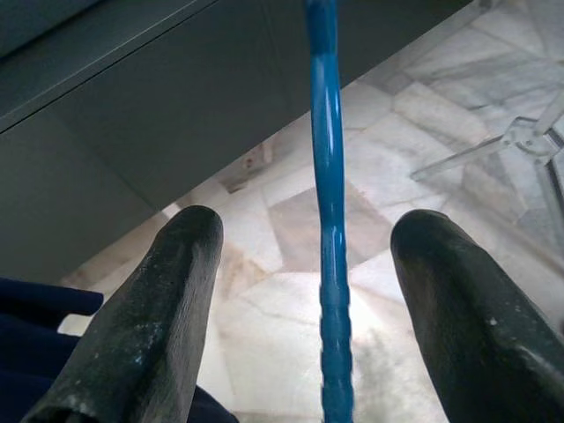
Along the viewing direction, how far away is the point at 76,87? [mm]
493 millimeters.
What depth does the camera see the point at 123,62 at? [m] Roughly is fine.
0.50 meters.
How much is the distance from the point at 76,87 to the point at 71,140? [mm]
84 millimeters.
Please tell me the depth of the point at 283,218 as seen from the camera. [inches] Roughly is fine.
36 inches.
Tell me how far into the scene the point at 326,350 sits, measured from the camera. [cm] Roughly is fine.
10 centimeters.
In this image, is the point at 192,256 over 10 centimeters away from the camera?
No.
